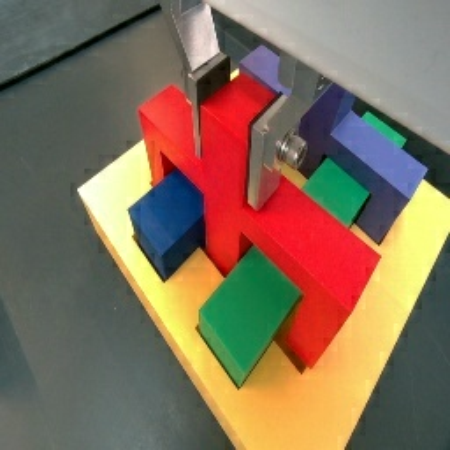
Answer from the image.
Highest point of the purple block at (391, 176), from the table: 10 centimeters.
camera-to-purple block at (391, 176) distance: 19 centimeters.
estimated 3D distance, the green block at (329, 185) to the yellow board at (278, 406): 12 centimeters.
